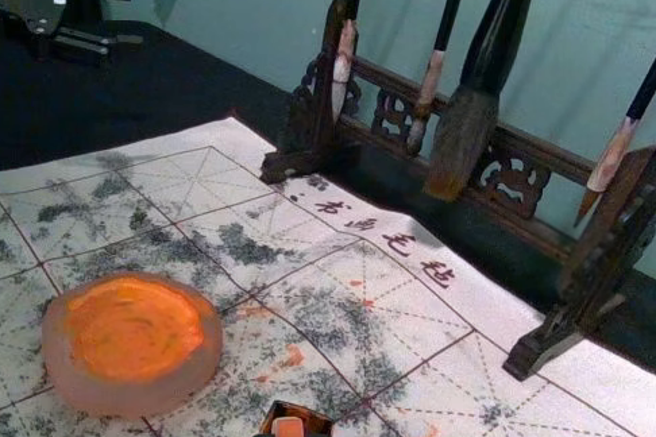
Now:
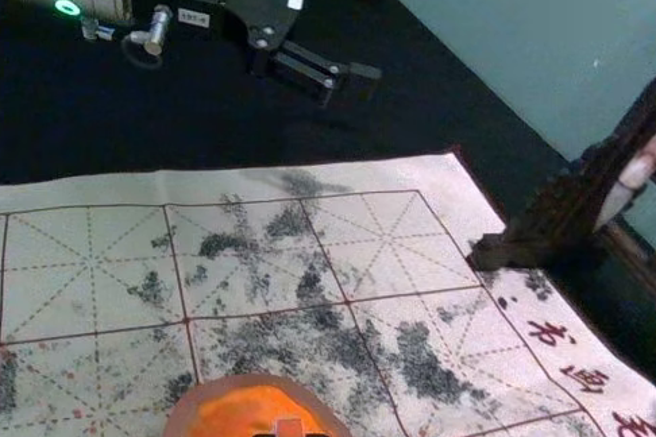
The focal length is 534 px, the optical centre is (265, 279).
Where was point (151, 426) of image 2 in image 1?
[31, 337]
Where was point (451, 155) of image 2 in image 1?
[231, 118]
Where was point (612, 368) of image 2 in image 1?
[377, 214]
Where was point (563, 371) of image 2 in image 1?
[346, 225]
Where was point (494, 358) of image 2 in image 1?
[296, 230]
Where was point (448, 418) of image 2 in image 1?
[271, 271]
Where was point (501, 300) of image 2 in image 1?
[292, 197]
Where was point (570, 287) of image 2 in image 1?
[340, 178]
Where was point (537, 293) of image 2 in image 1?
[318, 187]
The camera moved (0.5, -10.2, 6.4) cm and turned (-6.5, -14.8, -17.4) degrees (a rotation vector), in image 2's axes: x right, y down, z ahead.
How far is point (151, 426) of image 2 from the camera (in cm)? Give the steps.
In image 1: (31, 337)
Lens distortion: small
Corrected for the turn = (31, 337) rotated by (6.5, 14.8, 17.4) degrees = (183, 227)
Parallax in y = 227 - 426 = -199 px
Pixels from centre = 227 - 279 = -52 px
Depth = (focal length * move down - pixels from centre * move ahead) / parallax = (534 * (-10.2) - (-52) * 6.4) / (-199) = (-5446.8 - (-332.8)) / (-199) = -5114 / (-199) = 25.7 cm
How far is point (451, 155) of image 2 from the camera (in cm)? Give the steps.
In image 1: (231, 118)
Lens distortion: small
Corrected for the turn = (231, 118) rotated by (6.5, 14.8, 17.4) degrees = (434, 63)
Parallax in y = 63 - 155 = -92 px
Pixels from centre = 63 - 279 = -216 px
Depth = (focal length * move down - pixels from centre * move ahead) / parallax = (534 * (-10.2) - (-216) * 6.4) / (-92) = (-5446.8 - (-1382.4)) / (-92) = -4064.4 / (-92) = 44.2 cm
